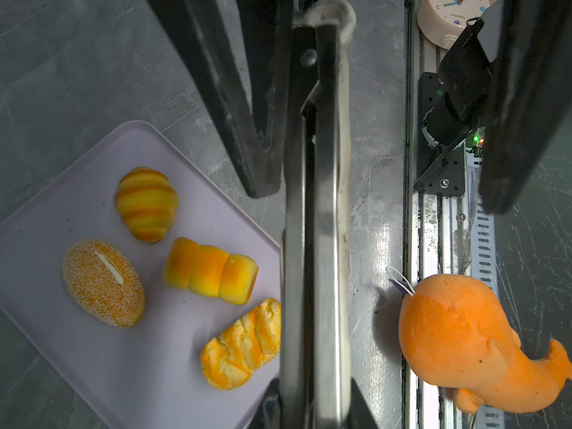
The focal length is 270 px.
If a robot sorting these two by position mixed up its rule and ordered them right-to-left instead of left-to-right, which comes first, the striped croissant or the twisted roll? the twisted roll
If a robot that mixes up left and right were told to grab the one on the left in this view, which of the speckled bun or the blocky loaf would it grab? the blocky loaf
If I add a logo on one half, which half keeps it off the striped croissant, left or right? right
Which side of the twisted roll, left or right, should a spoon go if it must sit between the twisted roll and the speckled bun in the picture? left
